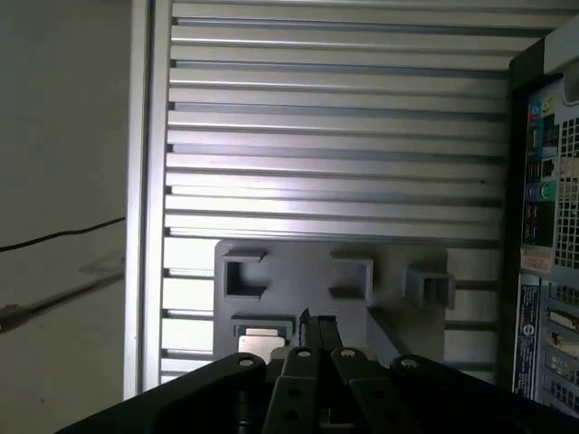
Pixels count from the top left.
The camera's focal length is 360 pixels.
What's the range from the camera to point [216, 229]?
approximately 34.2 cm
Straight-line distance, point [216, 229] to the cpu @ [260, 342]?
approximately 11.2 cm
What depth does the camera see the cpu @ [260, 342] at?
approximately 32.1 cm
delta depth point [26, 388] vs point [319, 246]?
approximately 86.9 cm
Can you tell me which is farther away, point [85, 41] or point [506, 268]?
point [85, 41]
